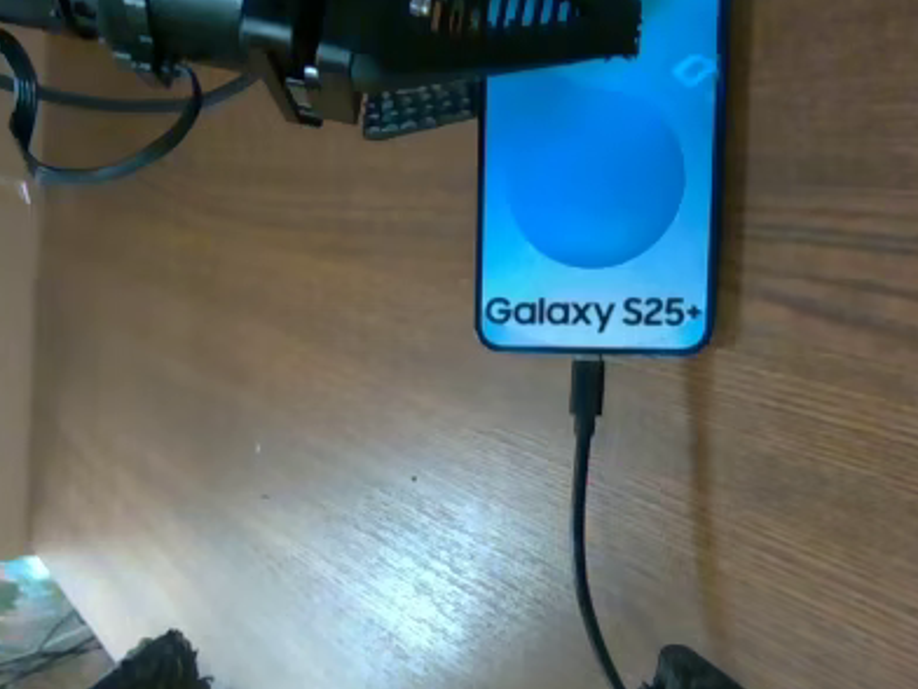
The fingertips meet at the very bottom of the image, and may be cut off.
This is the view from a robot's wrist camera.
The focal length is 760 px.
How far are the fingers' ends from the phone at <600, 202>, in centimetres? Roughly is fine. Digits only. 19
